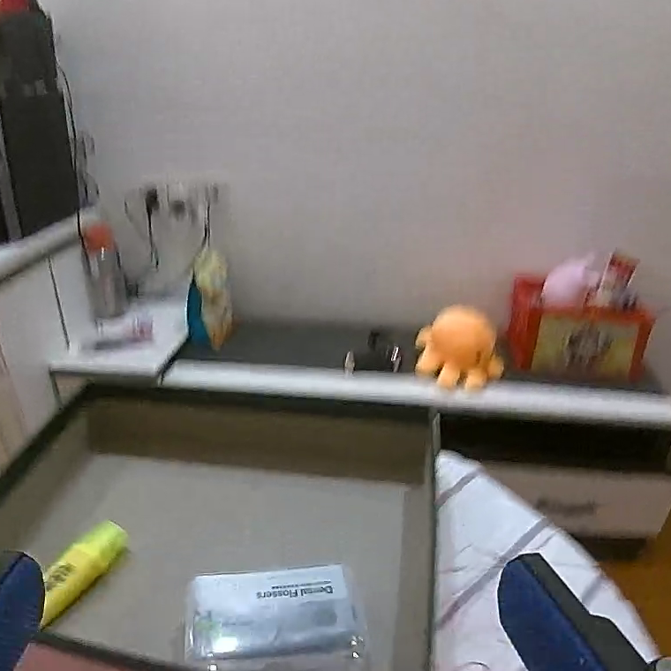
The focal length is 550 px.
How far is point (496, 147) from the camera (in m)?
1.111
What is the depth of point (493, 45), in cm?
98.3
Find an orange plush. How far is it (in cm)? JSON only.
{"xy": [456, 343], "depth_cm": 109.0}
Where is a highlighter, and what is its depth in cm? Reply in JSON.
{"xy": [94, 554], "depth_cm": 32.5}
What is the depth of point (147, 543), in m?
0.355
